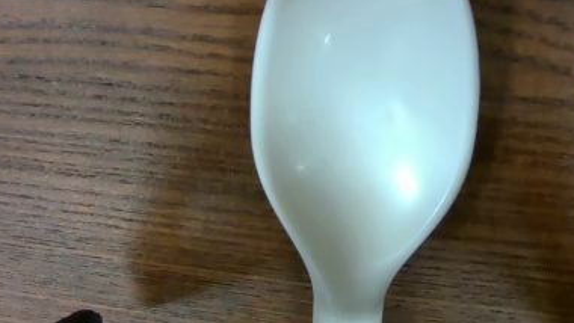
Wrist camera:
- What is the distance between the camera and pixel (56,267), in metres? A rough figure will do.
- I'd say 0.11 m.
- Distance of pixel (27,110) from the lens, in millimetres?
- Approximately 91 mm.
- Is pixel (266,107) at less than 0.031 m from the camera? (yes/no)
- No
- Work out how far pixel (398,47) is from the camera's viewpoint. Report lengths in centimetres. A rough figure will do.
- The camera is 6 cm from pixel (398,47).
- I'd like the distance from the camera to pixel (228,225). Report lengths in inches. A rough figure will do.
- Approximately 4 in.
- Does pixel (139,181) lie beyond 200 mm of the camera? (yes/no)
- No
